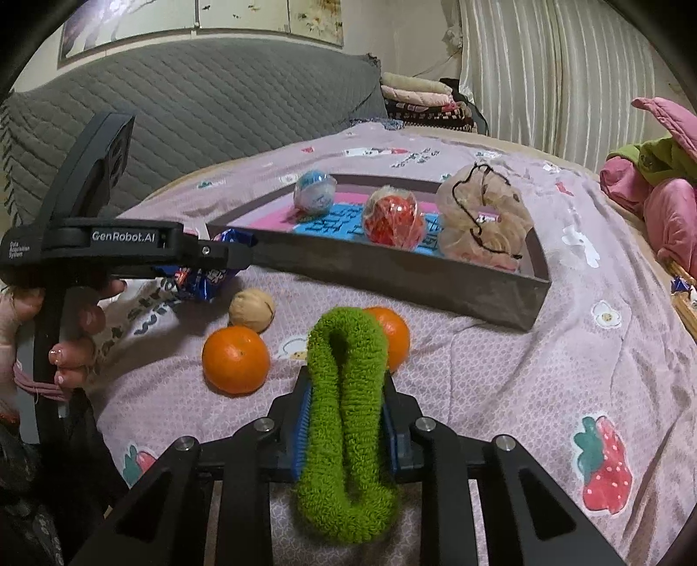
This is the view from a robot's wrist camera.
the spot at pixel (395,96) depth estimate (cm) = 147.0
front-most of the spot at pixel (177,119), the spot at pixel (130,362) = spot at pixel (130,362)
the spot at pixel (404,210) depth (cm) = 18.5
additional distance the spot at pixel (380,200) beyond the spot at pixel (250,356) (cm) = 6.2
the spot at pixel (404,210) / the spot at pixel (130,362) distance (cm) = 23.8
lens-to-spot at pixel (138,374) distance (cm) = 14.3
